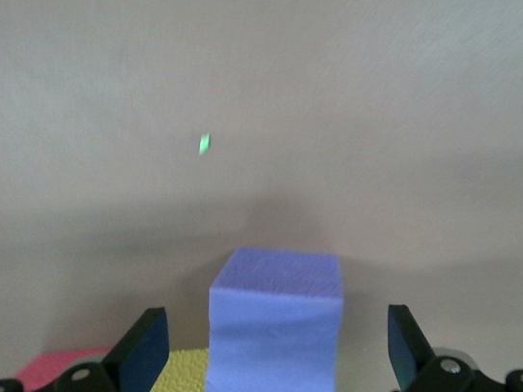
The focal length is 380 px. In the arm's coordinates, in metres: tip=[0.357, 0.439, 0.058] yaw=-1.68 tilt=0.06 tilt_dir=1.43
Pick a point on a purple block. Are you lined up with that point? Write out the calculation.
Purple block: at (274, 315)
Spot straight below the gripper: (278, 313)
Offset right in the image ≈ -0.002 m
Offset up in the image ≈ 0.000 m
Image right, in the arm's axes = (cos(yaw), sin(yaw)) = (cos(-1.68), sin(-1.68)) = (-0.109, -0.994)
Image up, in the arm's axes = (-sin(yaw), cos(yaw)) = (0.994, -0.109)
Move = offset right × image right + offset up × image up = -0.002 × (-0.109, -0.994) + 0.000 × (0.994, -0.109) = (0.000, 0.002) m
New position = tip + move = (0.357, 0.439) + (0.000, 0.002) = (0.357, 0.441) m
Distance to move = √(0.000² + 0.002²) = 0.002 m
Lined up (within 0.02 m)? 0.002 < 0.02, so yes
